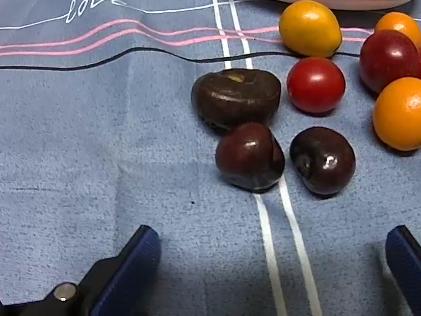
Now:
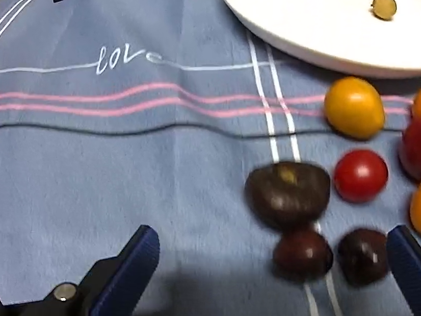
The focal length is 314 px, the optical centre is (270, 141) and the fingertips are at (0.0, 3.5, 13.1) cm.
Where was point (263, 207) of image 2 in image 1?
[206, 105]
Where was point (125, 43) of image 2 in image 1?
out of view
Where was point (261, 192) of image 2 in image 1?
[204, 88]
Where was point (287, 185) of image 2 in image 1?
[231, 82]
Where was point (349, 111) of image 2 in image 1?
[304, 28]
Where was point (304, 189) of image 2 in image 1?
[249, 85]
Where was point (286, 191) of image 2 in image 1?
[230, 86]
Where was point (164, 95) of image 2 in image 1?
[124, 28]
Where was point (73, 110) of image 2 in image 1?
[40, 53]
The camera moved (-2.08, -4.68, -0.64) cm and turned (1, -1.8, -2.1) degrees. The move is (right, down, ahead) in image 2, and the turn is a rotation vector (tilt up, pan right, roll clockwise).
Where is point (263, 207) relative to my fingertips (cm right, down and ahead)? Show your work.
Same point in image 1: (206, 105)
Lens distortion: small
Without the rotation = (206, 105) rotated by (-1, 1.8, 2.1) degrees = (218, 109)
Parallax in y = 109 - 207 = -98 px
Pixels from centre = 109 - 141 = -32 px
Depth = (focal length * move down - pixels from centre * move ahead) / parallax = (314 * (-4.68) - (-32) * (-0.64)) / (-98) = (-1469.52 - 20.48) / (-98) = -1490 / (-98) = 15.2 cm
Right of the camera = (x - centre x) * depth / focal length = (263 - 270) * 15.2 / 314 = -0.3 cm
Down from the camera = (y - centre y) * depth / focal length = (207 - 141) * 15.2 / 314 = 3.2 cm
Offset = (right, down, depth) - fingertips = (-0.3, 3.2, 15.2) - (0.0, 3.5, 13.1) = (-0.3, -0.3, 2.1) cm
If I closed now, would that point be between the fingertips? no
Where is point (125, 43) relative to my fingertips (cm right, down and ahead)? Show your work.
Same point in image 1: out of view, so can't triangulate
Depth by eye: about 23.4 cm
Right of the camera: about -12.2 cm
Down from the camera: about -8.2 cm
Offset = (right, down, depth) - fingertips = (-12.2, -8.2, 23.4) - (0.0, 3.5, 13.1) = (-12.2, -11.7, 10.3) cm
If I closed now, would that point be between the fingertips? no
